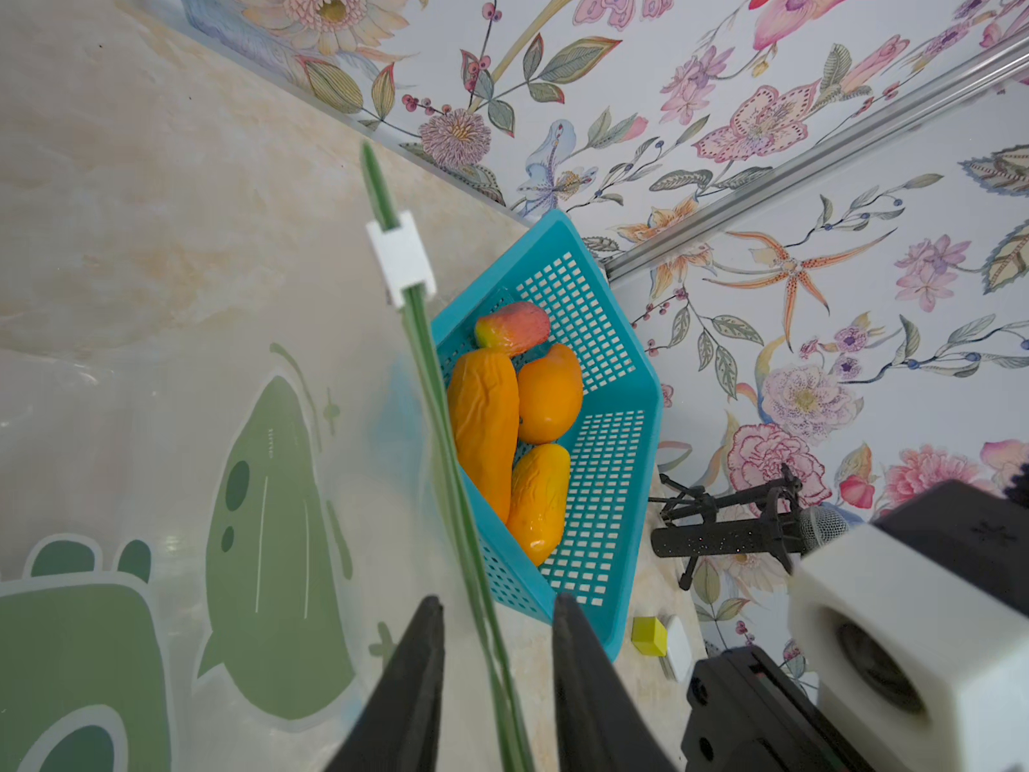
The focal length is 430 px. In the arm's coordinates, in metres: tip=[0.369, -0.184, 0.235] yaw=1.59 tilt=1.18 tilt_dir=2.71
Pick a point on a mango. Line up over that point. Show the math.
Mango: pixel (516, 328)
Going straight down, the gripper lands at: (194, 633)
Error right in the image ≈ 0.203 m
Error up in the image ≈ 0.262 m
Image right, in the arm's axes = (cos(yaw), sin(yaw)) = (cos(1.59), sin(1.59)) = (-0.019, 1.000)
Image up, in the arm's axes = (-sin(yaw), cos(yaw)) = (-1.000, -0.019)
Move = error right * image right + error up * image up = 0.203 * (-0.019, 1.000) + 0.262 * (-1.000, -0.019) = (-0.266, 0.198) m
Goal = tip + move = (0.369, -0.184) + (-0.266, 0.198) = (0.103, 0.014) m
Distance to move = sqrt((-0.266)^2 + 0.198^2) = 0.332 m
Lined up before the move (within 0.02 m)? 0.332 >= 0.02, so no
